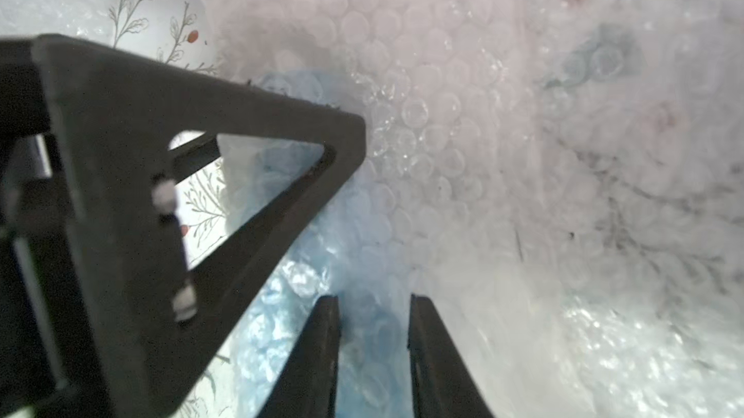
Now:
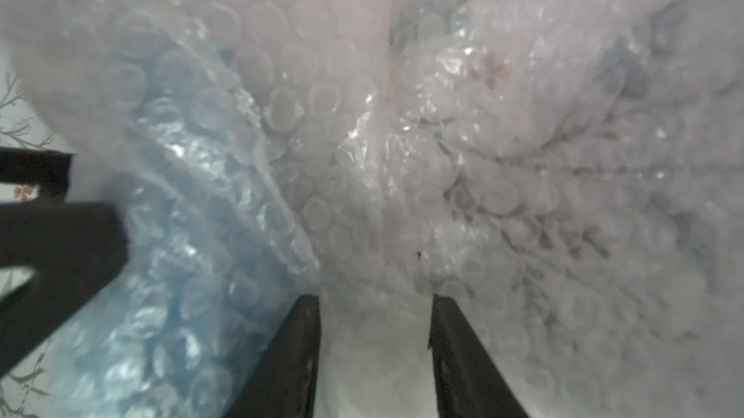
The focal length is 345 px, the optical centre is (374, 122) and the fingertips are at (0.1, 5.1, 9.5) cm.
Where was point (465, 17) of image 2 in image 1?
[632, 70]
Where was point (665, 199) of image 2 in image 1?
out of view
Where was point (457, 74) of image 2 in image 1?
[619, 119]
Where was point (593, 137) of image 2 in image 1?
out of view
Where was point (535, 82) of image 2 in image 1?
[702, 137]
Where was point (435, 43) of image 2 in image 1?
[597, 89]
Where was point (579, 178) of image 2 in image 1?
[737, 227]
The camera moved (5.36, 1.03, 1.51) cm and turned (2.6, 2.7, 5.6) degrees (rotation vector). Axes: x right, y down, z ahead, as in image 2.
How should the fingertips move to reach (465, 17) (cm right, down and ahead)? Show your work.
Same point in image 1: (632, 70)
Lens distortion: small
Without the rotation = (632, 70) rotated by (-2.6, -2.7, -5.6) degrees = (601, 64)
Parallax in x = 601 - 465 = 136 px
Pixels from centre = 601 - 374 = 227 px
Depth = (focal length × move right - pixels from centre × move ahead) / parallax = (345 × 5.36 - 227 × 1.51) / 136 = (1849.2 - 342.77) / 136 = 1506.43 / 136 = 11.1 cm
Right of the camera ≈ 2.9 cm
Down from the camera ≈ -3.2 cm
From the fingertips = (right, down, depth) - fingertips = (2.9, -3.2, 11.1) - (0.1, 5.1, 9.5) = (2.8, -8.3, 1.6) cm
If I closed now, would that point be between the fingertips? no
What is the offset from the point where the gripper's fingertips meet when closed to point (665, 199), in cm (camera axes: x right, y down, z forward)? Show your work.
Same point in image 1: out of view, so can't triangulate
Depth ≈ 9.0 cm
Right of the camera = (x - centre x) × depth / focal length = (665 - 374) × 9.0 / 345 = 7.6 cm
Down from the camera = (y - centre y) × depth / focal length = (199 - 122) × 9.0 / 345 = 2.0 cm
From the fingertips = (right, down, depth) - fingertips = (7.6, 2.0, 9.0) - (0.1, 5.1, 9.5) = (7.5, -3.1, -0.5) cm
If I closed now, would that point be between the fingertips? no
